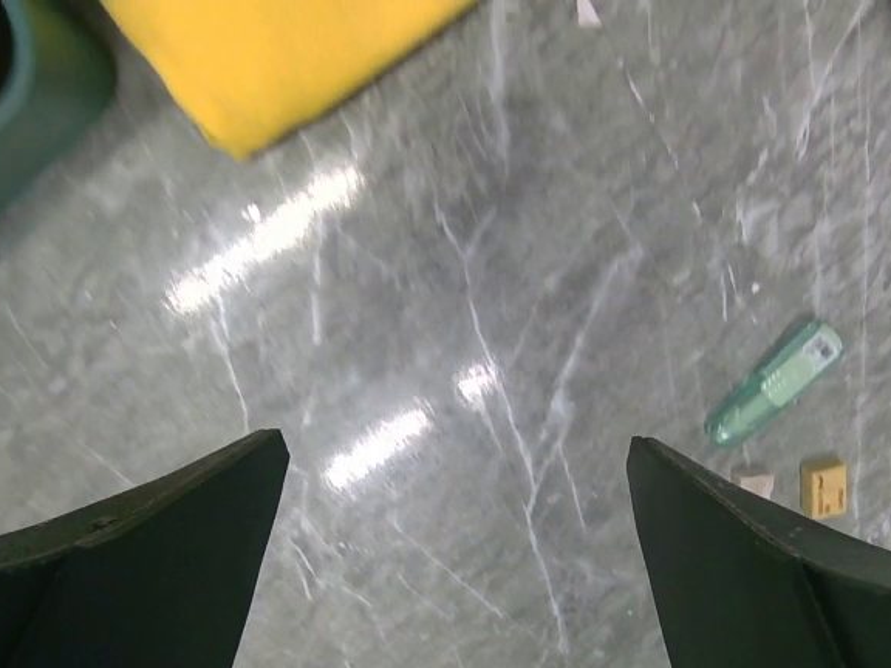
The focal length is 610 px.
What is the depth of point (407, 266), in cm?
29.3
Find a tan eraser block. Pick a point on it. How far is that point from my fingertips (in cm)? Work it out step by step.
Where the fingertips would meet: at (454, 447), depth ~ 14.9 cm
Tan eraser block: at (823, 475), depth ~ 34.8 cm
Forward = object depth - fingertip depth = 34.8 - 14.9 = 19.9 cm
Right of the fingertips ~ 20.6 cm
Down from the fingertips ~ 4.1 cm
Distance = sqrt(forward**2 + right**2 + down**2) = sqrt(19.9**2 + 20.6**2 + 4.1**2) = 28.9 cm
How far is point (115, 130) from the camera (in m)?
0.26
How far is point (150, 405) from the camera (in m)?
0.30
